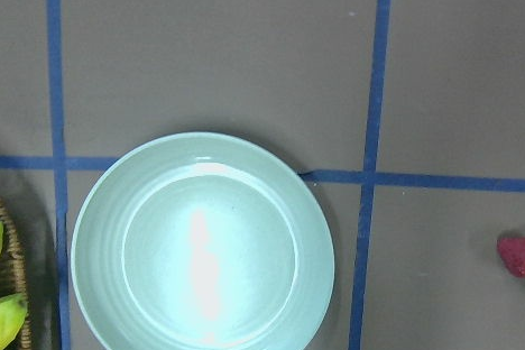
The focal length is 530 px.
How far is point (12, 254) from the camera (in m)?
0.376
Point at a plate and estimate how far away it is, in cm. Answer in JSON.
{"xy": [203, 263], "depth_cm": 41.2}
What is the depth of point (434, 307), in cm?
42.6
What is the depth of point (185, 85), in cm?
39.0
